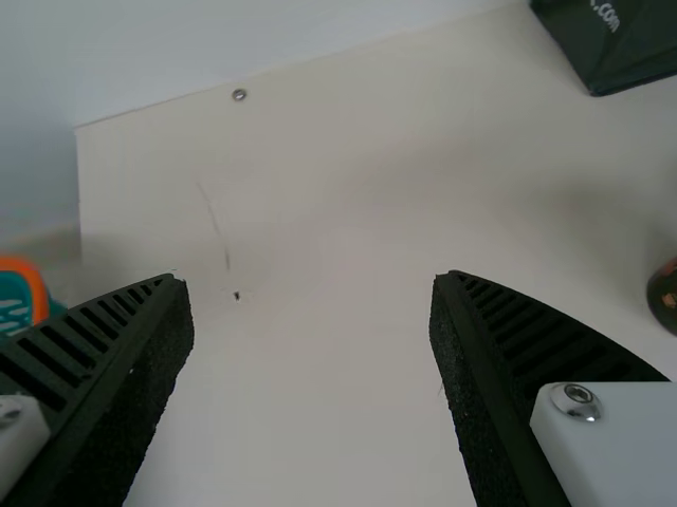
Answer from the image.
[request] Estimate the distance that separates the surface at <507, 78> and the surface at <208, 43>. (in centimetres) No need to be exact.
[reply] Close to 28 cm.
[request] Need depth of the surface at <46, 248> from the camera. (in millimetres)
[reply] Somewhere near 548 mm.
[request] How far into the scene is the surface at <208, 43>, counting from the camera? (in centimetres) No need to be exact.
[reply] Somewhere near 38 cm.
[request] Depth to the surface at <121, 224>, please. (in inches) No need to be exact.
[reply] The camera is 15 in from the surface at <121, 224>.
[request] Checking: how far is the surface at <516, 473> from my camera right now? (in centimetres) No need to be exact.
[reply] Depth: 6 cm.
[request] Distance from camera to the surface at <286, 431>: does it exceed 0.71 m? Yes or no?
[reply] no
